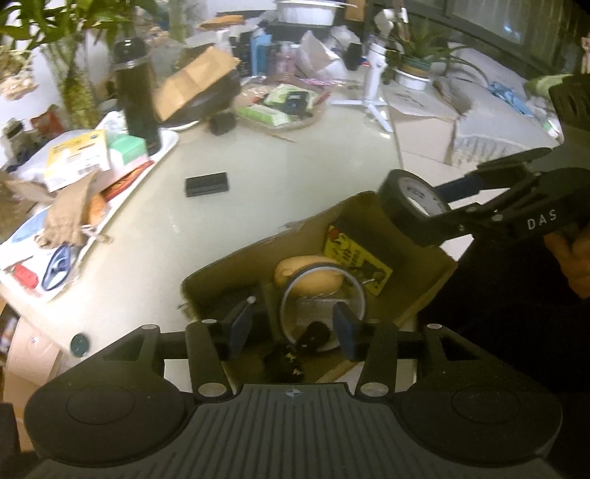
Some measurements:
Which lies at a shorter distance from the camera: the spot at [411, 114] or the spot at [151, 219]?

the spot at [151, 219]

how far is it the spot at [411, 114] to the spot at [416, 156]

26.7 centimetres

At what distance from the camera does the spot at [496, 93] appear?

117.8 centimetres

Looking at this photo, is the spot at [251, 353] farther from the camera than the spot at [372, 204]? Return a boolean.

false

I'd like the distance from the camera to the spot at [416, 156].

133.8 centimetres

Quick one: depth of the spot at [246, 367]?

24.1 centimetres

